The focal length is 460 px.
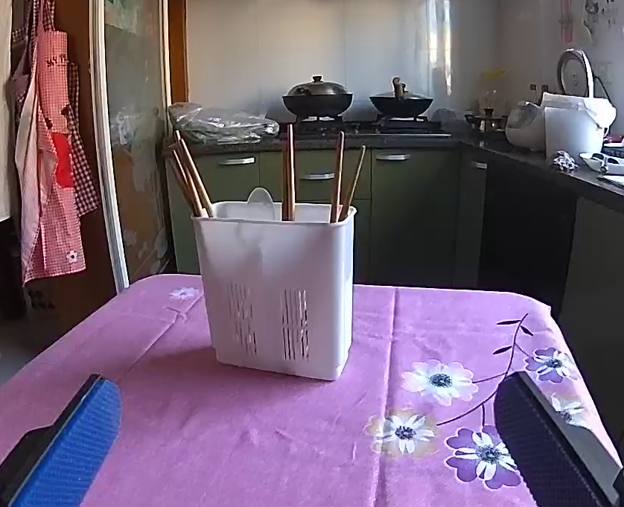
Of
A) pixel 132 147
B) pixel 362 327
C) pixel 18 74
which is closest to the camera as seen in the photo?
pixel 362 327

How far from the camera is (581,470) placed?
6.5 cm

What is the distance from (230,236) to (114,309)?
28.8cm

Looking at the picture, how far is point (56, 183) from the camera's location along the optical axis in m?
1.212

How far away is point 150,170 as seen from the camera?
1748mm

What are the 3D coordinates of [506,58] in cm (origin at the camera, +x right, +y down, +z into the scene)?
(106.9, -106.4, 218.9)

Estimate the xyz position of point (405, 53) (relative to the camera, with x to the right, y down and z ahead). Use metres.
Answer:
(0.504, -1.066, 2.261)

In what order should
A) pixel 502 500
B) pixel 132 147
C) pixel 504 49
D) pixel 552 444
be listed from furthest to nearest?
pixel 504 49 > pixel 132 147 > pixel 502 500 > pixel 552 444

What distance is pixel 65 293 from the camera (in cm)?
143.5

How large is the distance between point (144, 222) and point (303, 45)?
1256 millimetres

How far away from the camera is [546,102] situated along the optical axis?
1.327m

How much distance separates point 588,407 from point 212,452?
0.338 meters

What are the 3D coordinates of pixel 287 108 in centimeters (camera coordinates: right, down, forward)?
(-11.2, -68.2, 208.4)

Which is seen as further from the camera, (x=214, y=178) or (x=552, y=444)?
(x=214, y=178)

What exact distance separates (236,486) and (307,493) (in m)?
0.053

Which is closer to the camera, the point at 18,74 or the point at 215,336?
the point at 215,336

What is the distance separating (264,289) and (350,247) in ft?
0.281

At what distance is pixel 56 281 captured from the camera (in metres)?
1.417

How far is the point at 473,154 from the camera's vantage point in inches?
68.97

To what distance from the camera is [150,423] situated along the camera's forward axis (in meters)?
0.368

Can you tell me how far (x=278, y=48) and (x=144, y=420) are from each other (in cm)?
220.0

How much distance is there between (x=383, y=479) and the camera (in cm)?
30.6

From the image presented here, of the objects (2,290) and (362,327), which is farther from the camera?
(2,290)
